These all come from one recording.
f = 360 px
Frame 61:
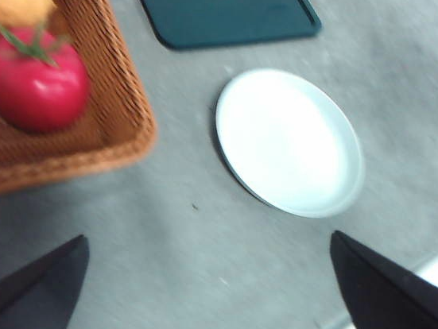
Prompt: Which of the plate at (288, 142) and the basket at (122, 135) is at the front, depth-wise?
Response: The basket.

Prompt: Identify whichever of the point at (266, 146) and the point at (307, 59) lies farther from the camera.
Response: The point at (307, 59).

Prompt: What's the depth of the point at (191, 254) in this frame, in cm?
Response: 33.5 centimetres.

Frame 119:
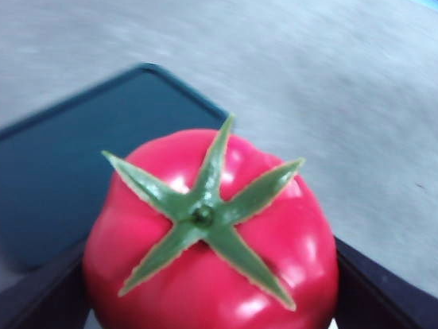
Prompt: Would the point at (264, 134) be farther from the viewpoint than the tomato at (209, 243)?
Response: Yes.

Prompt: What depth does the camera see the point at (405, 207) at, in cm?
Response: 40.1 centimetres.

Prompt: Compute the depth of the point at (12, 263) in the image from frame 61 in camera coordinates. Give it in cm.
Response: 28.0 centimetres.

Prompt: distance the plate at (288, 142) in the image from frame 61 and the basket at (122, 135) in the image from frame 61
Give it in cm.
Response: 20.4 centimetres.

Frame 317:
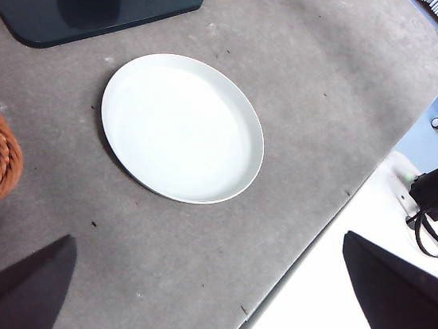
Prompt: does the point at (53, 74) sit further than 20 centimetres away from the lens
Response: Yes.

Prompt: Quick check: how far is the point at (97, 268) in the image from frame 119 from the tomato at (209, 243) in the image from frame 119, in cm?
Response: 3.3 centimetres.

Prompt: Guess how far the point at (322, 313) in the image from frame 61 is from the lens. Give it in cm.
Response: 35.8 centimetres.

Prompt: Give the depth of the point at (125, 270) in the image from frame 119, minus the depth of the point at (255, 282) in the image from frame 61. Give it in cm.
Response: -24.9 centimetres.

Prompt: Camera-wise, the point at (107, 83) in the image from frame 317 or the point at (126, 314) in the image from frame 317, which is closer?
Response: The point at (126, 314) in the image from frame 317.

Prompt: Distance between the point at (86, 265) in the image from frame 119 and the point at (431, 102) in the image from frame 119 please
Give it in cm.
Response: 57.8 centimetres.

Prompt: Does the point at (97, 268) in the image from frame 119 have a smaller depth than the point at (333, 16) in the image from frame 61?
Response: Yes.

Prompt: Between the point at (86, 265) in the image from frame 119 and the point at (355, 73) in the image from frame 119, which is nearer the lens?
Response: The point at (86, 265) in the image from frame 119.

